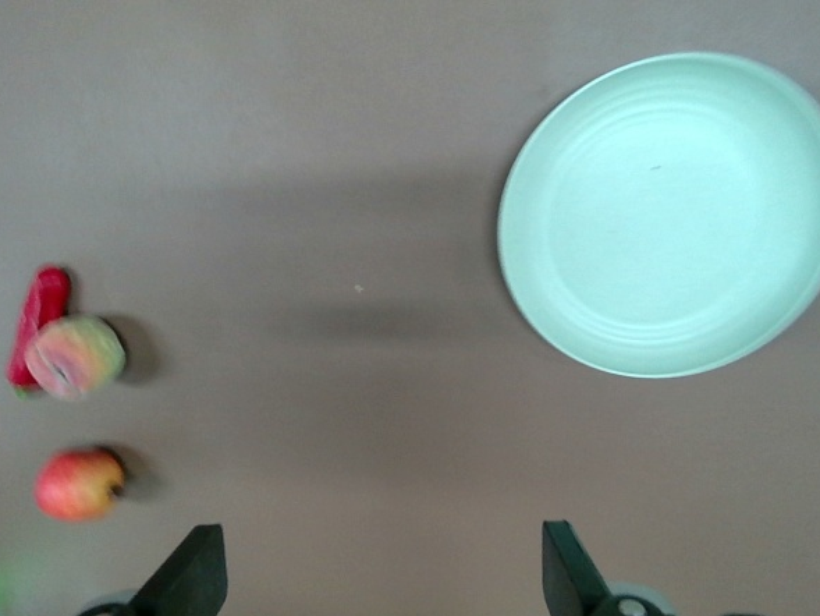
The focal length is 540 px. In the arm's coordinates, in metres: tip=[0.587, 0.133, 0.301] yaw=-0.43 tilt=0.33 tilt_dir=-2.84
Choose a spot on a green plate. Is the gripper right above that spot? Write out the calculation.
Green plate: pixel (674, 209)
Going straight down, the gripper lands at: (491, 291)
Gap right in the picture: about 0.130 m
Gap up in the picture: about 0.067 m
Picture right, in the arm's axes = (cos(yaw), sin(yaw)) = (cos(-0.43), sin(-0.43)) = (0.909, -0.417)
Picture up, in the arm's axes = (-sin(yaw), cos(yaw)) = (0.417, 0.909)
Move = gap right * picture right + gap up * picture up = 0.130 * (0.909, -0.417) + 0.067 * (0.417, 0.909) = (0.146, 0.007) m
Target = tip + move = (0.587, 0.133) + (0.146, 0.007) = (0.733, 0.140) m
Distance to move = sqrt(0.146^2 + 0.007^2) = 0.146 m
Lined up (within 0.02 m)? 0.146 >= 0.02, so no
